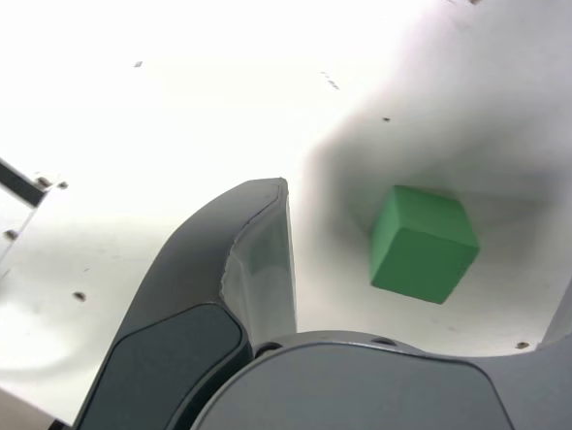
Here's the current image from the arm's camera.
Pixel <324, 11> closer than 96 mm to the lens? (yes/no)
No
Pixel <178, 211> closer than 100 mm to the lens? (yes/no)
No
Pixel <507, 334> closer than 120 mm to the lens? (yes/no)
No
Pixel <94, 120> closer than 300 mm to the lens? (yes/no)
Yes
Pixel <88, 112> closer than 100 mm to the lens? (yes/no)
No
Pixel <86, 278> closer than 500 mm to the lens? (yes/no)
Yes
Give the depth of pixel <118, 95> relative to the camera. (in mm) Just the number.
199
